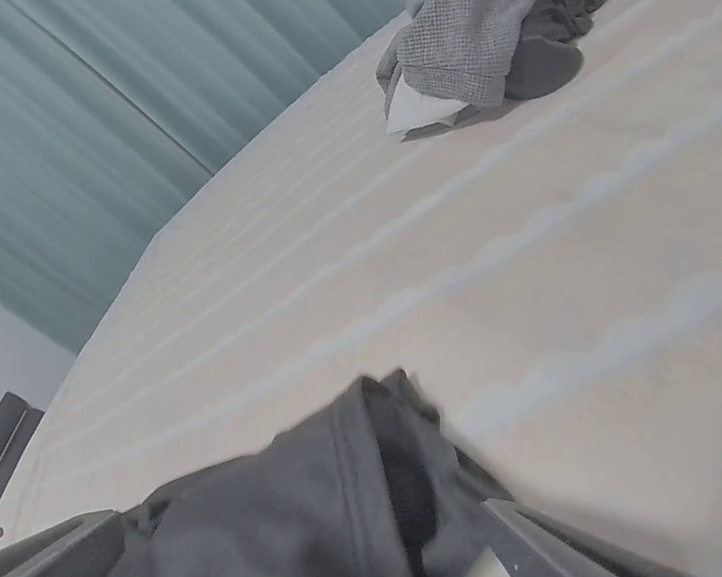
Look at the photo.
[INFO] the spot at (279, 228) distance from lens: 42.8 centimetres
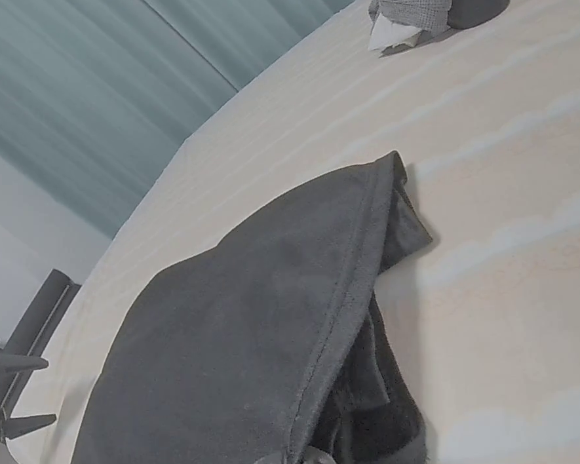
[INFO] the spot at (121, 187) distance from lens: 214.0 centimetres
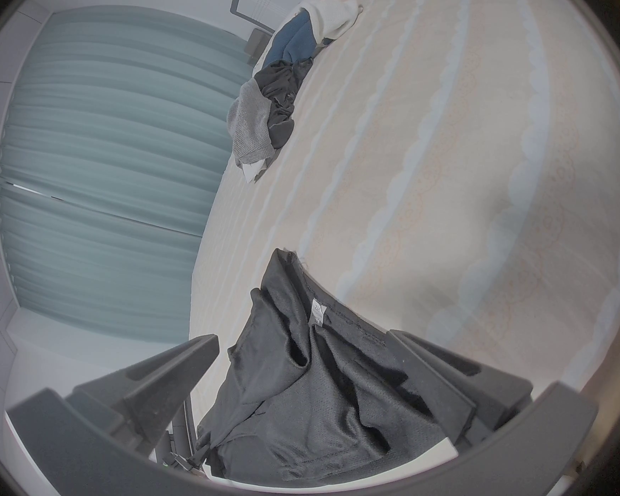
[INFO] the spot at (176, 238) distance from lens: 138.7 centimetres
